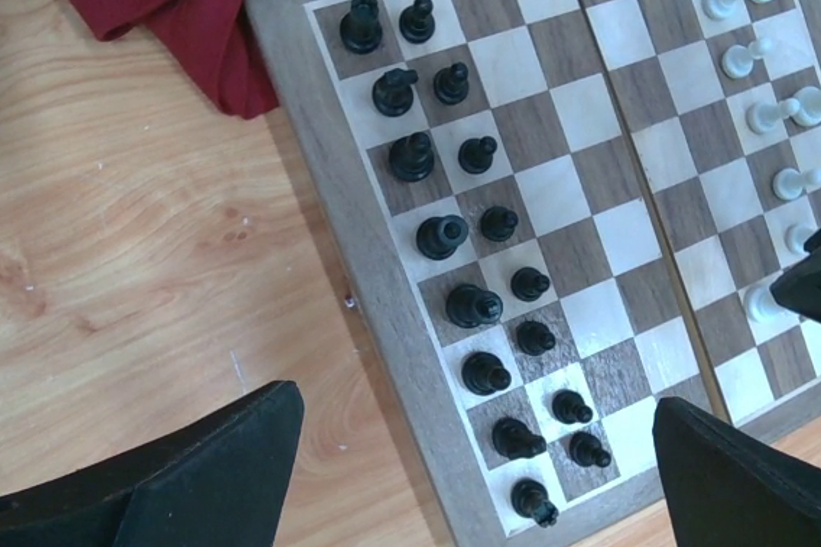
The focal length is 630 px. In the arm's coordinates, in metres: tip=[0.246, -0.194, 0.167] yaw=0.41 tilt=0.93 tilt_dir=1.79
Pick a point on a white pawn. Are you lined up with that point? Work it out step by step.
White pawn: at (740, 55)
Spot straight below the gripper: (405, 375)
Error right in the picture ≈ 0.160 m
Error up in the picture ≈ 0.160 m
Picture right, in the arm's axes = (cos(yaw), sin(yaw)) = (cos(0.41), sin(0.41)) = (0.917, 0.399)
Picture up, in the arm's axes = (-sin(yaw), cos(yaw)) = (-0.399, 0.917)
Move = error right × picture right + error up × picture up = 0.160 × (0.917, 0.399) + 0.160 × (-0.399, 0.917) = (0.083, 0.211) m
Goal = tip + move = (0.246, -0.194) + (0.083, 0.211) = (0.329, 0.017) m
Length of the move = √(0.083² + 0.211²) = 0.227 m
Lined up (within 0.02 m)? 0.227 ≥ 0.02, so no
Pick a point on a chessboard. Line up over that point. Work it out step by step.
Chessboard: at (562, 219)
Spot straight below the gripper: (405, 375)
Error right in the picture ≈ 0.071 m
Error up in the picture ≈ 0.074 m
Picture right, in the arm's axes = (cos(yaw), sin(yaw)) = (cos(0.41), sin(0.41)) = (0.917, 0.399)
Picture up, in the arm's axes = (-sin(yaw), cos(yaw)) = (-0.399, 0.917)
Move = error right × picture right + error up × picture up = 0.071 × (0.917, 0.399) + 0.074 × (-0.399, 0.917) = (0.036, 0.096) m
Goal = tip + move = (0.246, -0.194) + (0.036, 0.096) = (0.282, -0.098) m
Length of the move = √(0.036² + 0.096²) = 0.103 m
Already lined up (within 0.02 m)? 0.103 ≥ 0.02, so no
